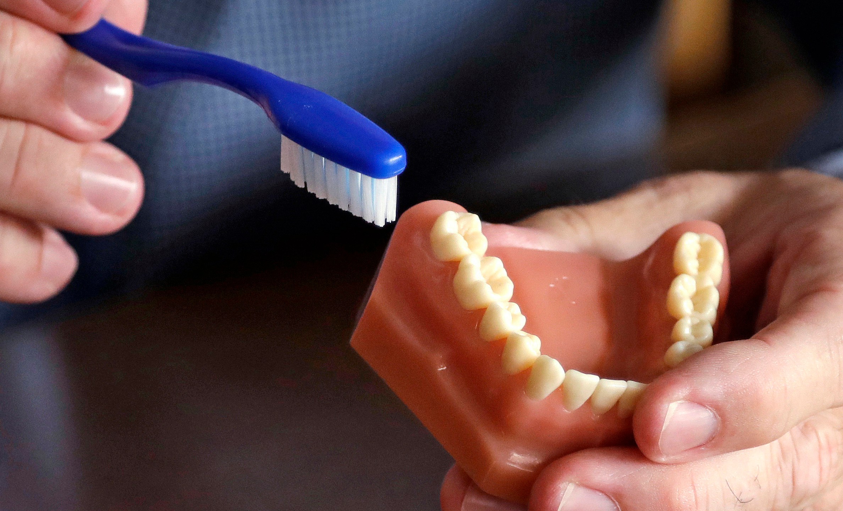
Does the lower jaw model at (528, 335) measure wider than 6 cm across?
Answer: yes
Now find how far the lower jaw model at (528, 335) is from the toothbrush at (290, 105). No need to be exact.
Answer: 7 cm
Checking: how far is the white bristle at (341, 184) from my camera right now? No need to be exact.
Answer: 25 cm
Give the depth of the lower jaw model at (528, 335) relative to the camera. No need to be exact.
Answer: 25 cm
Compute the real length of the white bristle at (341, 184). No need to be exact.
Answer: 3 cm
